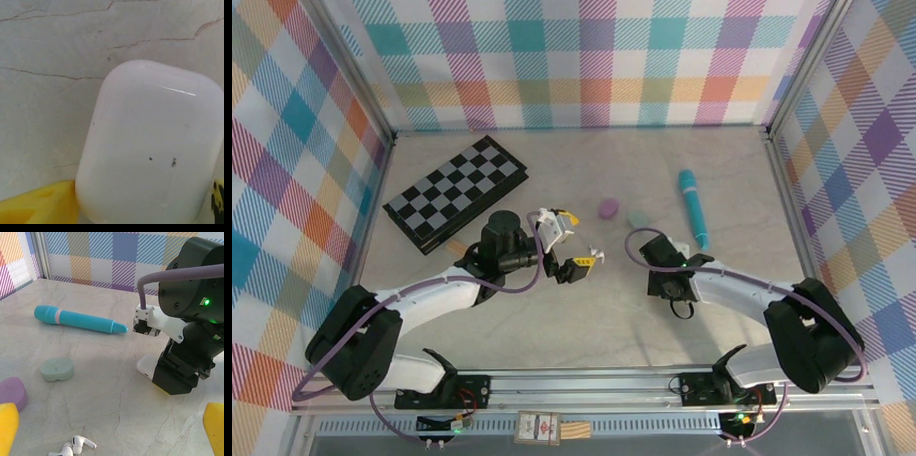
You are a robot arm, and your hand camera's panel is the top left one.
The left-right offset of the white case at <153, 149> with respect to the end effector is 0.003 meters to the right.
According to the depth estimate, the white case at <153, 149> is 0.080 meters from the camera.
